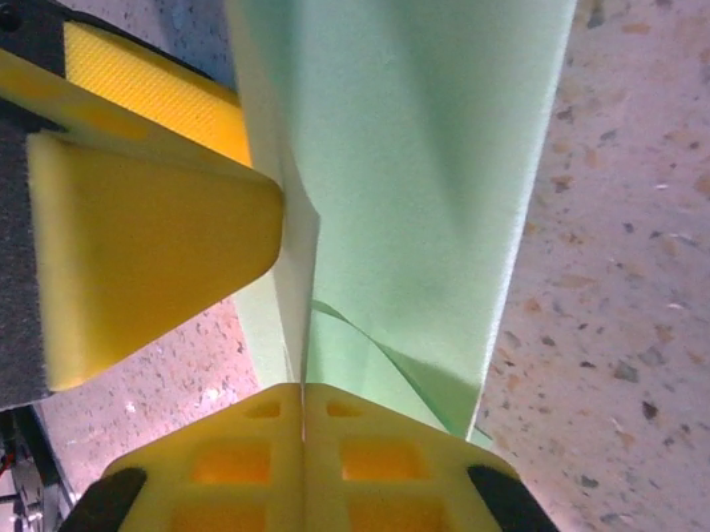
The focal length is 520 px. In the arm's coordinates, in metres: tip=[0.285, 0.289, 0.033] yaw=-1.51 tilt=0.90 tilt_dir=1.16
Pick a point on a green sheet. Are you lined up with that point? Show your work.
Green sheet: pixel (399, 23)
Where the gripper would land if lowered straight down: (389, 375)
Error right in the image ≈ 0.003 m
Error up in the image ≈ 0.071 m
Image right, in the arm's axes = (cos(yaw), sin(yaw)) = (cos(-1.51), sin(-1.51)) = (0.061, -0.998)
Image up, in the arm's axes = (-sin(yaw), cos(yaw)) = (0.998, 0.061)
Move = error right × image right + error up × image up = 0.003 × (0.061, -0.998) + 0.071 × (0.998, 0.061) = (0.071, 0.001) m
Target = tip + move = (0.285, 0.289) + (0.071, 0.001) = (0.356, 0.290) m
Distance to move = √(0.071² + 0.001²) = 0.071 m
Lined up (within 0.02 m)? 0.071 ≥ 0.02, so no
